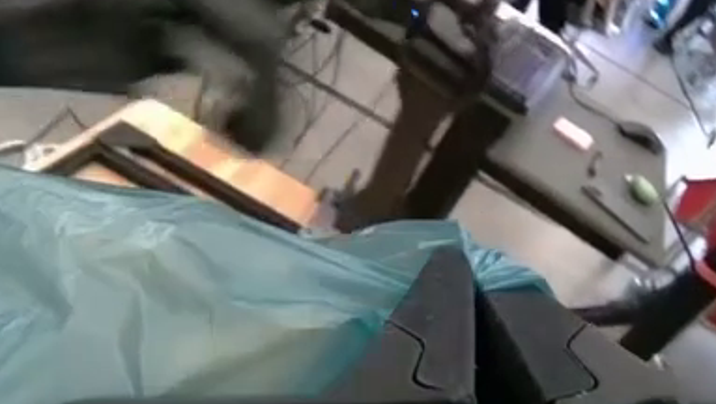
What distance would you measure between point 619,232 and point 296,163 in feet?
4.91

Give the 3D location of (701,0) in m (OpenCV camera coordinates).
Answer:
(2.491, -1.455, 4.087)

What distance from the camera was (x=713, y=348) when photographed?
2.35m

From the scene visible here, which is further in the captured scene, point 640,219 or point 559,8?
point 559,8

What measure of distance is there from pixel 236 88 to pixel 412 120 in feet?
1.37

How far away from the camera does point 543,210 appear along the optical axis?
3.381 feet

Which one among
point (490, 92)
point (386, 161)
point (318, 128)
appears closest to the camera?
point (386, 161)

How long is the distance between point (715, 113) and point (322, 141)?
3.10m

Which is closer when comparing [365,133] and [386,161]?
[386,161]

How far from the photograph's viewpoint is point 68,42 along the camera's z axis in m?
0.22

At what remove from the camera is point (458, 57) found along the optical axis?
1.745 ft

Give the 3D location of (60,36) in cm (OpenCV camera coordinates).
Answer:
(-10.2, -5.7, 21.6)

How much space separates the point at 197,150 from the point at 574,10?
3.33 m

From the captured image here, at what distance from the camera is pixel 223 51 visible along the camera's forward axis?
20.4cm

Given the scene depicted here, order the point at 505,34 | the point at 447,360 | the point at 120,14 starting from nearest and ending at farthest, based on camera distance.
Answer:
the point at 447,360
the point at 120,14
the point at 505,34

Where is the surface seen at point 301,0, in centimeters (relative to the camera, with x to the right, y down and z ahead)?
(-2.4, -8.7, 26.2)

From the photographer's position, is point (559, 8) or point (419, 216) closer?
point (419, 216)

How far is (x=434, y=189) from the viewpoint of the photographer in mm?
1154

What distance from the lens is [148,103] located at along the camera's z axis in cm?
98.7

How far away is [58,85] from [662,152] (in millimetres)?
1406

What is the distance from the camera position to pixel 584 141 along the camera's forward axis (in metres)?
1.21

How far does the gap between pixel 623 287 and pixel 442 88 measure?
2539 mm

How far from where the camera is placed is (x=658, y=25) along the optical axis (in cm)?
429.5
